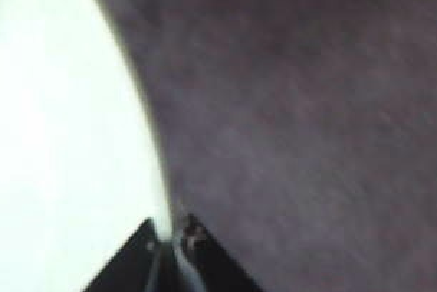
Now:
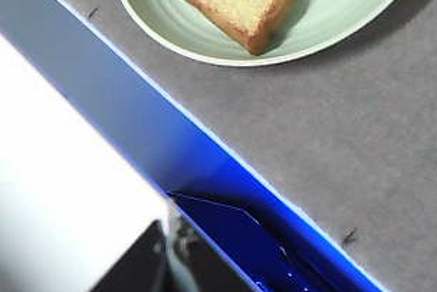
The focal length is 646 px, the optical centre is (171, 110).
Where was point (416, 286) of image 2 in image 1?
out of view
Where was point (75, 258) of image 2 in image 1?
out of view
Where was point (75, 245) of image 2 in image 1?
out of view
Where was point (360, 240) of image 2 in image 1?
out of view
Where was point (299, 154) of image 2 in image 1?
out of view
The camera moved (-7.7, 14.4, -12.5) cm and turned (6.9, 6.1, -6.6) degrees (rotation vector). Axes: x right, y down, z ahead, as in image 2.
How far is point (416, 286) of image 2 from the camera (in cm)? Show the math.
Match in image 1: out of view, so can't triangulate
Estimated depth ≈ 31.4 cm
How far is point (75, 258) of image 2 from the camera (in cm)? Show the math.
Match in image 1: out of view, so can't triangulate
Estimated depth ≈ 38.5 cm
